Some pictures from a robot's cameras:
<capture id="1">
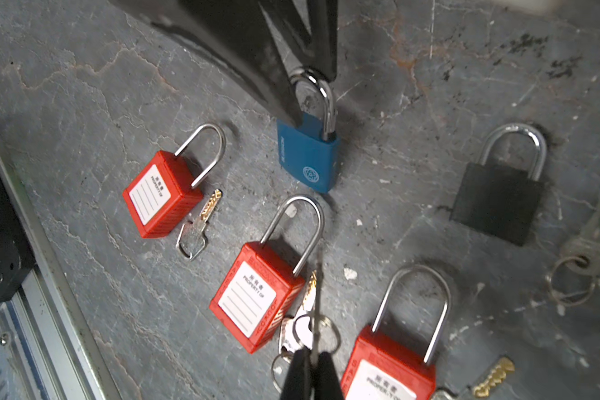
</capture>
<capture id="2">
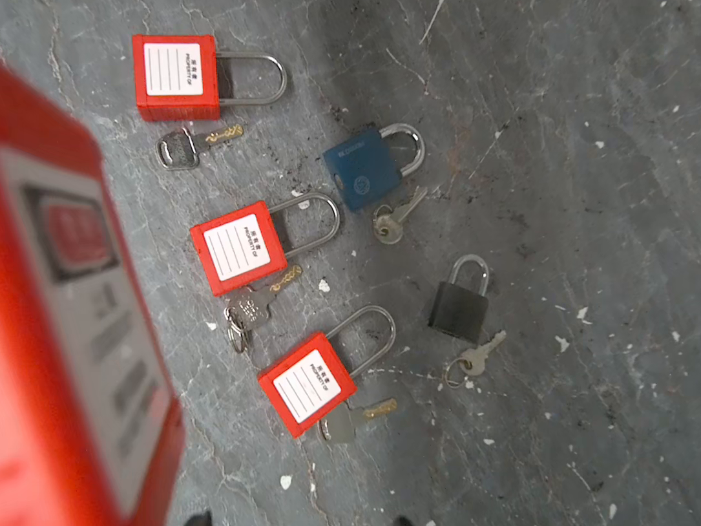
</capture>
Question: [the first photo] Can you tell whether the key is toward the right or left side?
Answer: left

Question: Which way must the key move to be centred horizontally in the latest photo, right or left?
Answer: right

